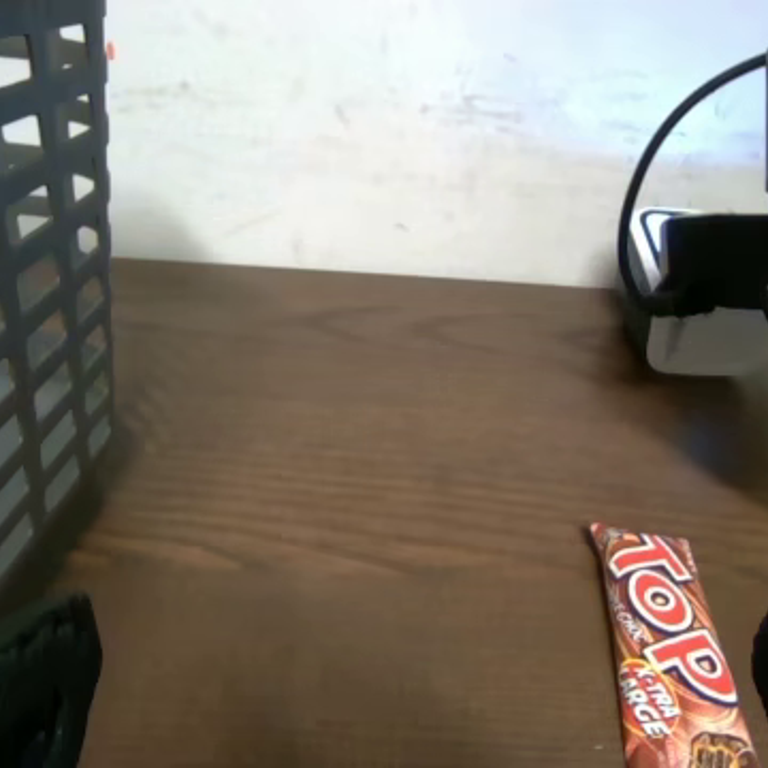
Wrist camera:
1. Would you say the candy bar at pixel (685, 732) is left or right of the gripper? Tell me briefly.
To reach the candy bar at pixel (685, 732), the hand has to go right.
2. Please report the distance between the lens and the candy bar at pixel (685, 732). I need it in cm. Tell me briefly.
In camera coordinates, the candy bar at pixel (685, 732) has a depth of 25.0cm.
